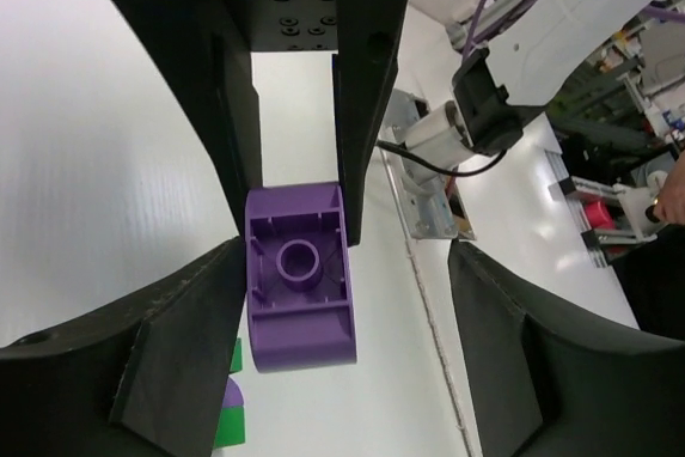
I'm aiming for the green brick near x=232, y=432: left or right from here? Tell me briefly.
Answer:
Left for the green brick near x=232, y=432.
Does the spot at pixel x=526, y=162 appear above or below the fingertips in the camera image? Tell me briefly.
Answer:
In the camera image, the spot at pixel x=526, y=162 is above the fingertips.
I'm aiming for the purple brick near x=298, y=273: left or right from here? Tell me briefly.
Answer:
Left for the purple brick near x=298, y=273.
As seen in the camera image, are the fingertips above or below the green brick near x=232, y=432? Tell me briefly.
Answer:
The fingertips appear above the green brick near x=232, y=432 in the camera image.
